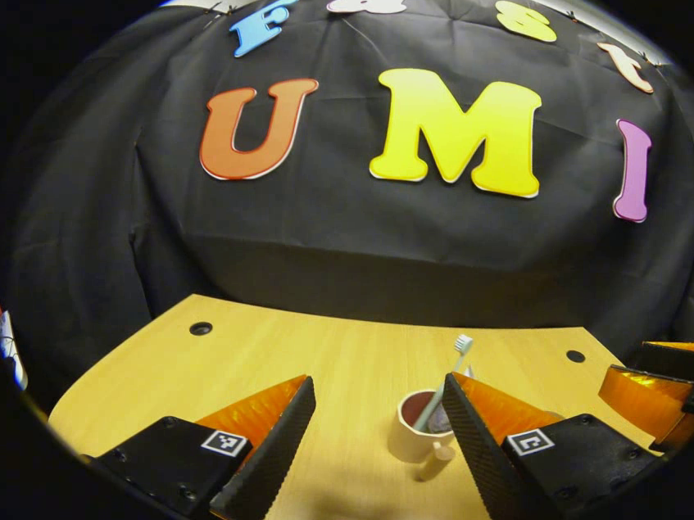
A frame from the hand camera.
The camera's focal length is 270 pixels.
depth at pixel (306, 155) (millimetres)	473
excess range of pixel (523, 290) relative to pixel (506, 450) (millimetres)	406
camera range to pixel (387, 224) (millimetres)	475
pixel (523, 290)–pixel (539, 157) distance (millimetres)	320
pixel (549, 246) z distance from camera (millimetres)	418
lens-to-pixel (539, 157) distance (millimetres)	377
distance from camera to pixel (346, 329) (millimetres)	492
